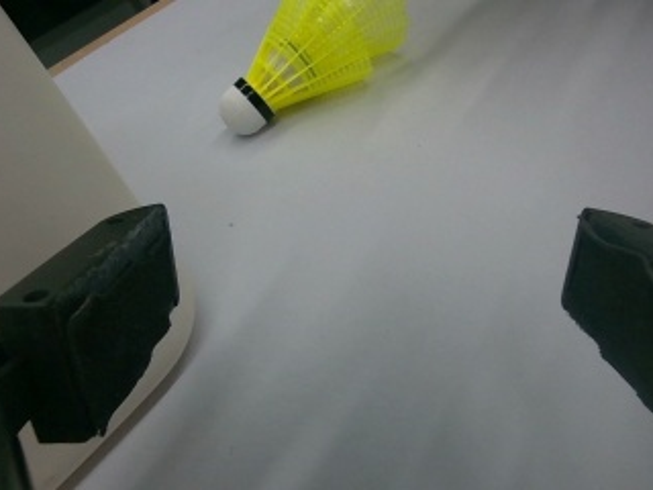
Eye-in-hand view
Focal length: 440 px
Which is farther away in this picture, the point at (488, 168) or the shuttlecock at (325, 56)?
It's the shuttlecock at (325, 56).
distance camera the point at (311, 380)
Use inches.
That's 5.7in.
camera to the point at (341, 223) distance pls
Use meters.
Around 0.189m.
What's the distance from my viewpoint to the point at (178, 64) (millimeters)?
Close to 346mm.
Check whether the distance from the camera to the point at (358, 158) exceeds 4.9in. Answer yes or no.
Yes
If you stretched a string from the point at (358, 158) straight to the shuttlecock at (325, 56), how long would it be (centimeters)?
I get 7.0cm.
